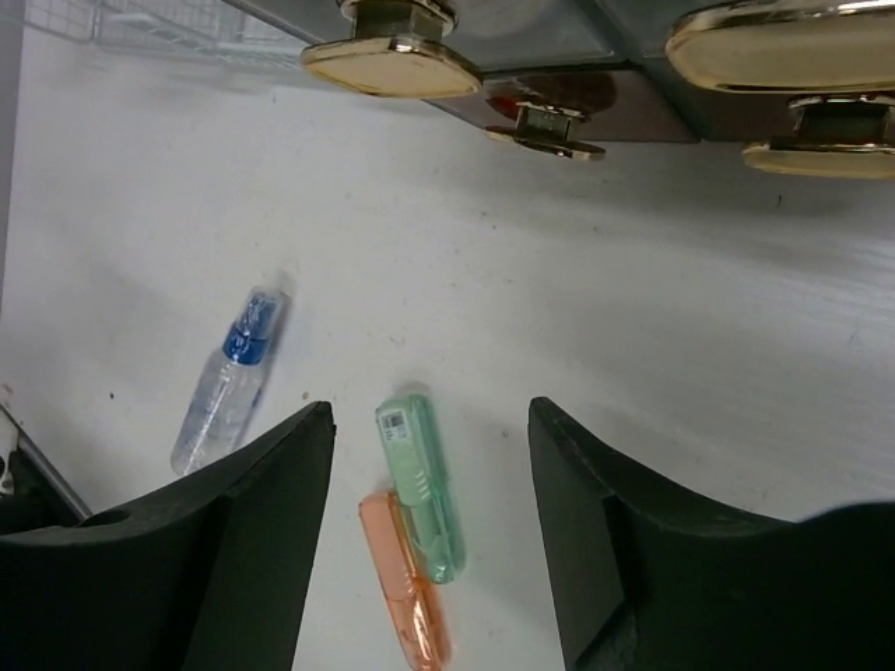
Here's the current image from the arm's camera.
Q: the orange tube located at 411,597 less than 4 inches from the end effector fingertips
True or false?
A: false
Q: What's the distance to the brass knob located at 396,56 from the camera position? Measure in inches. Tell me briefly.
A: I'd estimate 4.3 inches.
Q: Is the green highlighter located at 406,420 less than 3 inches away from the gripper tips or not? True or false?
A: false
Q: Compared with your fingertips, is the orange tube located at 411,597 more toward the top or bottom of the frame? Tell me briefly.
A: The orange tube located at 411,597 is nearer the bottom of the frame than the fingertips.
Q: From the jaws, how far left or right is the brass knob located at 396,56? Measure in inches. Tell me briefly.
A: About 0.2 inches to the left, I think.
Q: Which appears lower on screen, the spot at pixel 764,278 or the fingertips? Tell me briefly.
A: The fingertips are lower in the photo.
